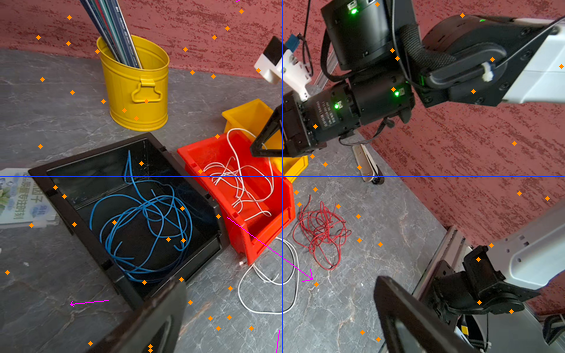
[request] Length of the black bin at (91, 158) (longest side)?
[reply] approximately 18.2 cm
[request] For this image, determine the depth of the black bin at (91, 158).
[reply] approximately 22.8 cm
